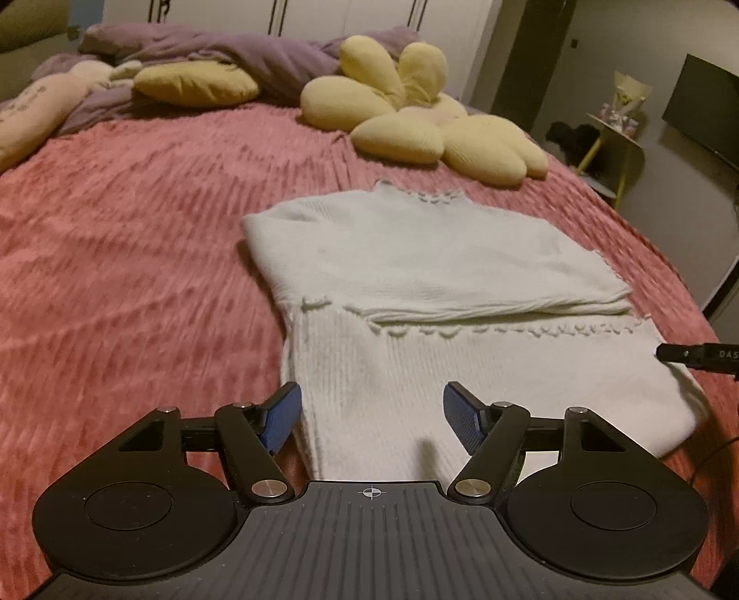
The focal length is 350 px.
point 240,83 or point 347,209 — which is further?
point 240,83

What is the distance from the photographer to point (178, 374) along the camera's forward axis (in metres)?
0.189

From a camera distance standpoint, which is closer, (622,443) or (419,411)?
(622,443)

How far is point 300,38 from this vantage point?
154.6cm

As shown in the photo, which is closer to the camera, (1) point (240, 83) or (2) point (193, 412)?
(2) point (193, 412)

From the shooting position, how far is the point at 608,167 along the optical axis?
1858 millimetres

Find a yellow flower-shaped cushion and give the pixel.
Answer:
[416, 116]

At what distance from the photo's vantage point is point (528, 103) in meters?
2.763

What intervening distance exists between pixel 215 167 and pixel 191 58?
552mm

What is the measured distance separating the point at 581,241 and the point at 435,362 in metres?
0.384

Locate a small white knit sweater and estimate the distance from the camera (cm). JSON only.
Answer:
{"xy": [416, 286], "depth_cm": 27.6}

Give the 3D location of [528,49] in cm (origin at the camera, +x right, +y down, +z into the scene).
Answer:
(166.5, -270.2, 261.1)

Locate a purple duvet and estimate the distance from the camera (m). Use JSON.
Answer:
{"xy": [231, 60], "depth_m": 0.592}

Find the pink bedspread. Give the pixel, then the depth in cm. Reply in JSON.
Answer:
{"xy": [139, 254], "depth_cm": 25.9}

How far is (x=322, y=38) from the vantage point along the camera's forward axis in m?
1.566

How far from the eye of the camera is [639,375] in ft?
0.858

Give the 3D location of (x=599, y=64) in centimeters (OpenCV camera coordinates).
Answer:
(180.6, -190.1, 176.0)

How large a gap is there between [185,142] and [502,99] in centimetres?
384.7

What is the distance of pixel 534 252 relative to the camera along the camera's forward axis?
1.266ft

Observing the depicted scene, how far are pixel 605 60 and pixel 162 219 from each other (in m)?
3.070

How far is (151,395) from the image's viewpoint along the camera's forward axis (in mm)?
173
